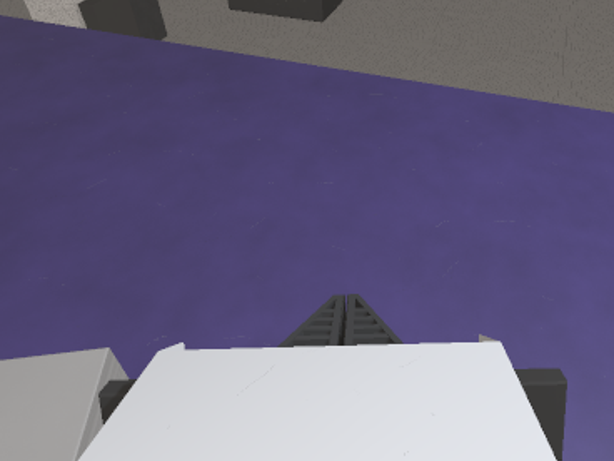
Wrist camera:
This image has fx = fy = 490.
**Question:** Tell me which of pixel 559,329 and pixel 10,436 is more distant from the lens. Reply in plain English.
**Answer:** Of pixel 559,329 and pixel 10,436, the one farther from the camera is pixel 559,329.

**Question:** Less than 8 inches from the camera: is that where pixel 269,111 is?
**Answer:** No.

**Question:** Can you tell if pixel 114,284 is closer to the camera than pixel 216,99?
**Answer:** Yes.

